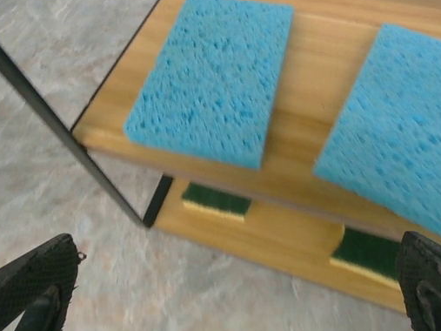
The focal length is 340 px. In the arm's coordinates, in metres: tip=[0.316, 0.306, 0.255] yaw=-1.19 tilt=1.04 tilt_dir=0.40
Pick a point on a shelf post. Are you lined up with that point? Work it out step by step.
Shelf post: pixel (27, 86)
Where the gripper would land, going straight down: (248, 319)
Error right in the image ≈ -0.095 m
Error up in the image ≈ 0.076 m
Image right, in the arm's axes = (cos(yaw), sin(yaw)) = (cos(-1.19), sin(-1.19)) = (0.372, -0.928)
Image up, in the arm's axes = (-sin(yaw), cos(yaw)) = (0.928, 0.372)
Move = error right × image right + error up × image up = -0.095 × (0.372, -0.928) + 0.076 × (0.928, 0.372) = (0.035, 0.116) m
Target = tip + move = (0.316, 0.306) + (0.035, 0.116) = (0.351, 0.422) m
Distance to move = √(0.035² + 0.116²) = 0.121 m
Lined up (within 0.02 m)? 0.121 ≥ 0.02, so no
